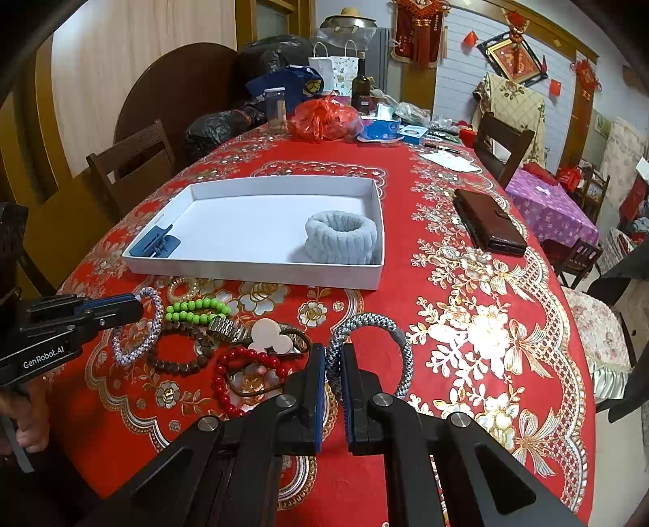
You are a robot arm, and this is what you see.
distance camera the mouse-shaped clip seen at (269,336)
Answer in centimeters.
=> 19.1 cm
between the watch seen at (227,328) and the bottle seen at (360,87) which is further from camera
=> the bottle
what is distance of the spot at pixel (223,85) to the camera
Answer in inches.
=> 40.0 in
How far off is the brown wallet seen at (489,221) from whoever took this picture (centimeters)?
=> 31.7 cm
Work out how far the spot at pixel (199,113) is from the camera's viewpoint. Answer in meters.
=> 0.950 m
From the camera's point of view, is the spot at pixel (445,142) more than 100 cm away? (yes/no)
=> no
